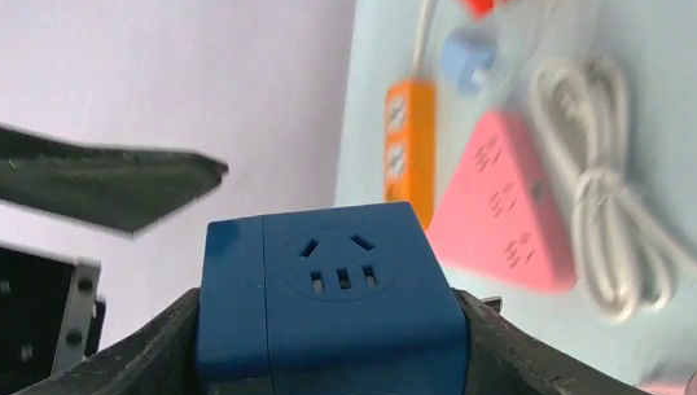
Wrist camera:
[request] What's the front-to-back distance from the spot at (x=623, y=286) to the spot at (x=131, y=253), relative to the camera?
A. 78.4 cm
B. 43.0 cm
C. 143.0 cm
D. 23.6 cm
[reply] B. 43.0 cm
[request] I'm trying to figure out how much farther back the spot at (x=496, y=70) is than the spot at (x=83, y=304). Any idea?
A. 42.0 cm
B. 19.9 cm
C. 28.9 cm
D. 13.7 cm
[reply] C. 28.9 cm
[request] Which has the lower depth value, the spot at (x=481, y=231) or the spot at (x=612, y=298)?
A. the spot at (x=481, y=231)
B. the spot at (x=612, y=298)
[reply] B. the spot at (x=612, y=298)
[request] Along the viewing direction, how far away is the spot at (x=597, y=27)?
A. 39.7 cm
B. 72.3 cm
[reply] A. 39.7 cm
